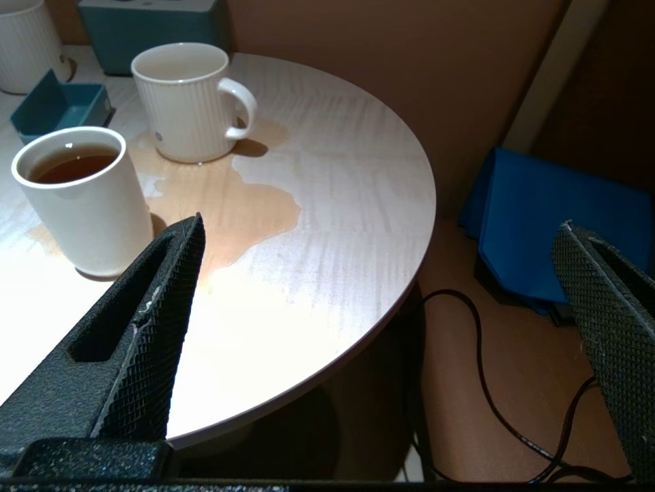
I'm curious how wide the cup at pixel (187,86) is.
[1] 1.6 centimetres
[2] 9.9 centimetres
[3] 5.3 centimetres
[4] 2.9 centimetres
[2]
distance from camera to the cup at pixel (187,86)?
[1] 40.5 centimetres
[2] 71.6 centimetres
[1]
